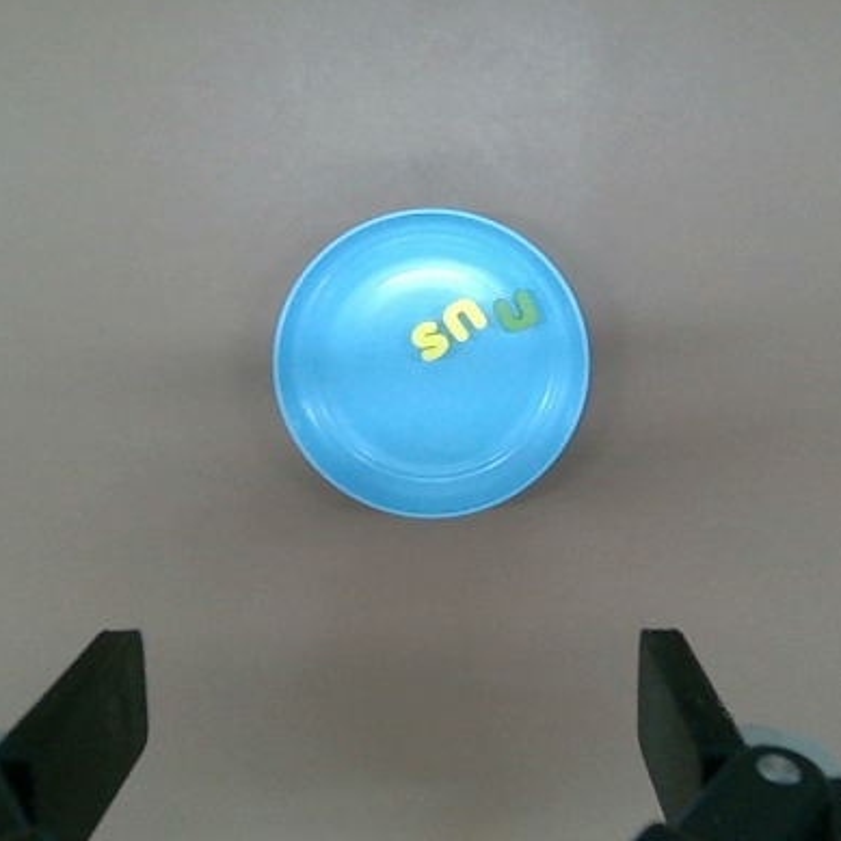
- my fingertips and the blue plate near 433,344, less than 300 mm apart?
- no
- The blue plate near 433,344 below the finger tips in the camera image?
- no
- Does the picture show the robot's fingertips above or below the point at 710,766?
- above
